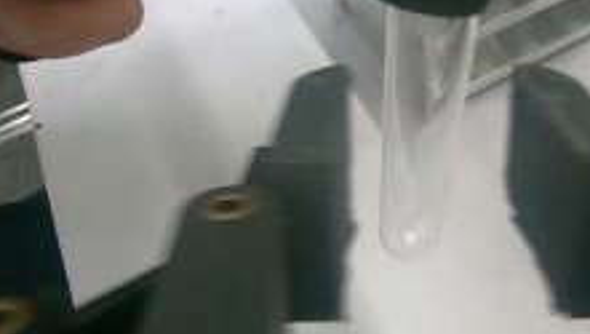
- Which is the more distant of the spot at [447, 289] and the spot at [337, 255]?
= spot at [447, 289]
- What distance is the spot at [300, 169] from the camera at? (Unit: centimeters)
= 8.0
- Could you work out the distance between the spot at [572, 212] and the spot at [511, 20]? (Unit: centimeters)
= 16.2
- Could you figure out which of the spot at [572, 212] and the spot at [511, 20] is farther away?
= spot at [511, 20]
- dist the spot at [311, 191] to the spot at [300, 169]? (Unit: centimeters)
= 0.3
